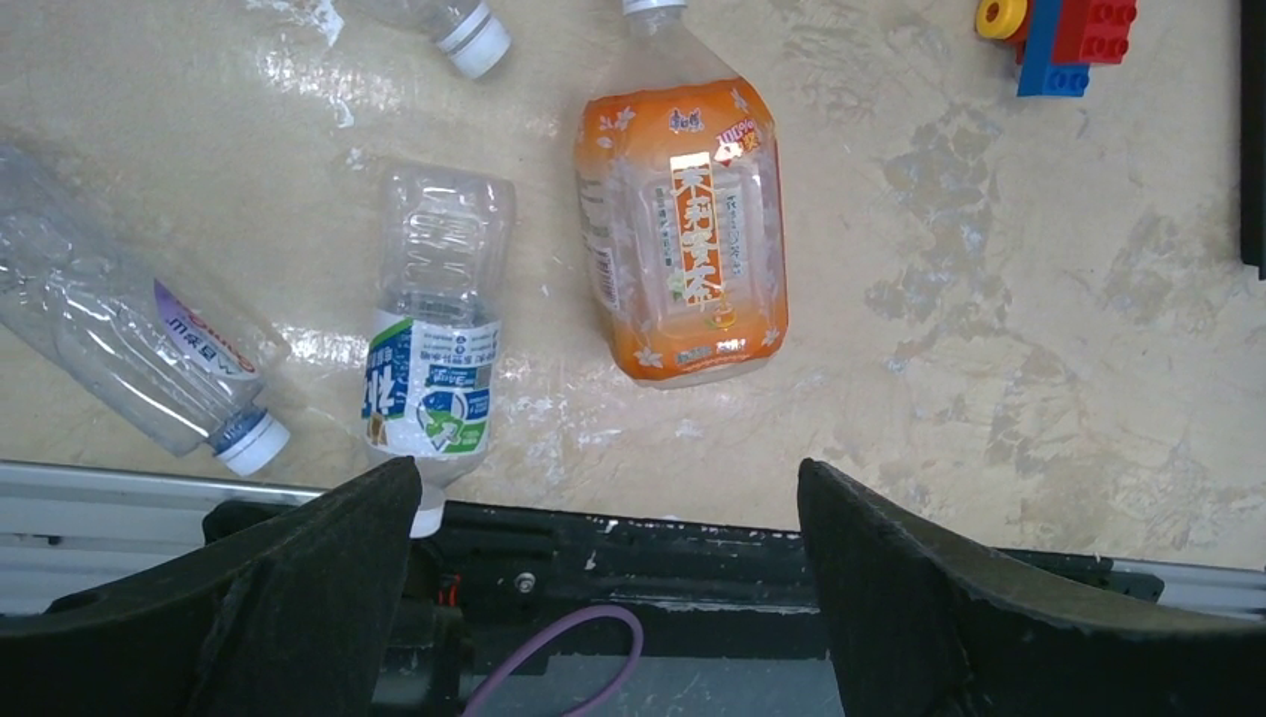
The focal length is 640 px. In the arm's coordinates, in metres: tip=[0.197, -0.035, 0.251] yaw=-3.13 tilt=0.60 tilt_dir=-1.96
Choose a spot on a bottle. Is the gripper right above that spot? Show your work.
Bottle: pixel (103, 320)
Where the gripper would land: (517, 288)
Error right in the image ≈ -0.191 m
Error up in the image ≈ -0.002 m
Image right, in the arm's axes = (cos(yaw), sin(yaw)) = (cos(-3.13), sin(-3.13)) = (-1.000, -0.012)
Image up, in the arm's axes = (-sin(yaw), cos(yaw)) = (0.012, -1.000)
Move = error right × image right + error up × image up = -0.191 × (-1.000, -0.012) + (-0.002) × (0.012, -1.000) = (0.191, 0.004) m
Goal = tip + move = (0.197, -0.035) + (0.191, 0.004) = (0.388, -0.031) m
Length of the move = √(0.191² + 0.004²) = 0.191 m
Lined up (within 0.02 m)? 0.191 ≥ 0.02, so no
